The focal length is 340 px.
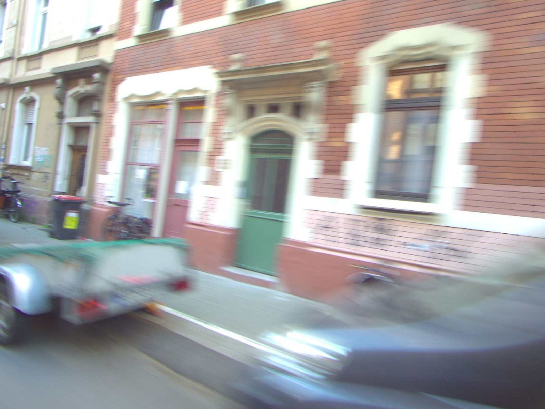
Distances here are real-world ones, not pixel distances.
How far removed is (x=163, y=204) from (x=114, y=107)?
3106 millimetres

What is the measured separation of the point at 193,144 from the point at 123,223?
2566 mm

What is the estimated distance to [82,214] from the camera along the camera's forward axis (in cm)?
910

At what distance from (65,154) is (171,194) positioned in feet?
15.3

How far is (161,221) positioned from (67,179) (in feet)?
14.8

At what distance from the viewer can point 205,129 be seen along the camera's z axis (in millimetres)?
7184

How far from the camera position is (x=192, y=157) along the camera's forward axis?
810cm

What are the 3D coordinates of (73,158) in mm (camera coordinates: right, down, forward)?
(-6245, -1345, 10395)

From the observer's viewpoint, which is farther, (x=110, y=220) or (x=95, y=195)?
(x=95, y=195)

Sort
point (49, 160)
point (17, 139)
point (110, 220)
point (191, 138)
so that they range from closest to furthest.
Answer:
point (191, 138), point (110, 220), point (49, 160), point (17, 139)

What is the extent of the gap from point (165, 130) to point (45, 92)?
239 inches

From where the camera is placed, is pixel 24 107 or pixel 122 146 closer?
pixel 122 146

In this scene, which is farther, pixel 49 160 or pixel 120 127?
pixel 49 160

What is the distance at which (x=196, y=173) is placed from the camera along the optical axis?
26.3ft

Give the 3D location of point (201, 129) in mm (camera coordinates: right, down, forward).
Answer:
(-1772, -1689, 7974)

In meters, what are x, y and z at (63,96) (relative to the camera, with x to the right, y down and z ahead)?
(-6.40, -3.10, 10.20)

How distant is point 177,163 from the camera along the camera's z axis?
26.4 ft

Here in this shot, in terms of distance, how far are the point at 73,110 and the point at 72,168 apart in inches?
66.4

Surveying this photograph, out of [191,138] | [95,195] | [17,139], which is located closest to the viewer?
[191,138]

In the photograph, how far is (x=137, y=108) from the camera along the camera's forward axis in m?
8.89

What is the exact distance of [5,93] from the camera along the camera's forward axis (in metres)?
12.2

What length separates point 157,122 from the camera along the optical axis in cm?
842

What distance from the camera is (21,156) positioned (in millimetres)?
12054
